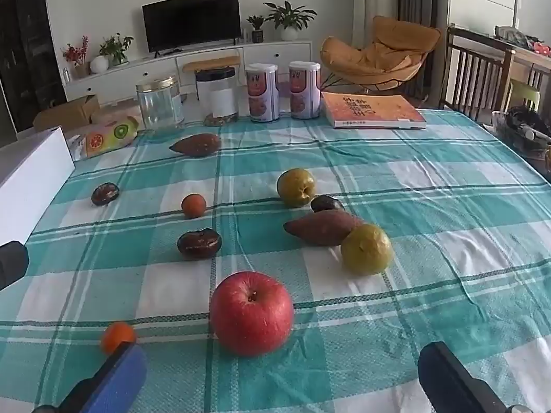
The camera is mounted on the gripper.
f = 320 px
Would a student be correct in claiming the camera is closer to the book than to the small orange near column 119, row 331?
a: no b: yes
=> a: no
If each object's y is its pixel distance from the top edge of the image, which is nearer zero, the book or the red apple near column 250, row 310?
a: the red apple b: the book
=> b: the book
Turn the image a quarter turn counterclockwise. Which of the small orange near column 119, row 331 or the book would then be further left?
a: the small orange b: the book
=> b: the book
Of the two sideways gaps around the small orange near column 119, row 331, is the gap to the left border the larger one?
a: yes b: no
=> b: no
Is it untrue that the small orange near column 119, row 331 is not left of the book?
a: no b: yes
=> b: yes
Under the rule 'ignore the red apple unless it is the farther of it and the book from the lens', is the red apple ignored?
a: no b: yes
=> b: yes
